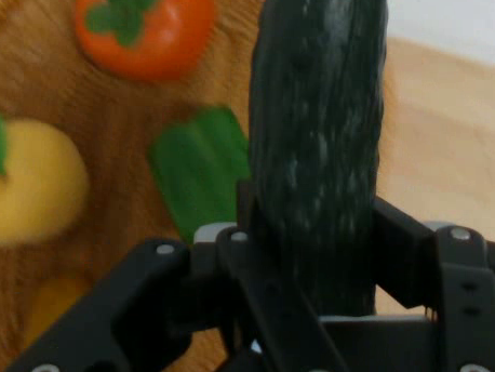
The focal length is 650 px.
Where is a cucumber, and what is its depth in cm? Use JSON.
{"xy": [320, 49], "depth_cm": 14.5}
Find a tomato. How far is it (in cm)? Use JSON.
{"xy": [145, 18], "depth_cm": 39.4}
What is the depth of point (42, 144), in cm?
39.2
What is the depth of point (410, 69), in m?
0.445
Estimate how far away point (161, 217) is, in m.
0.427
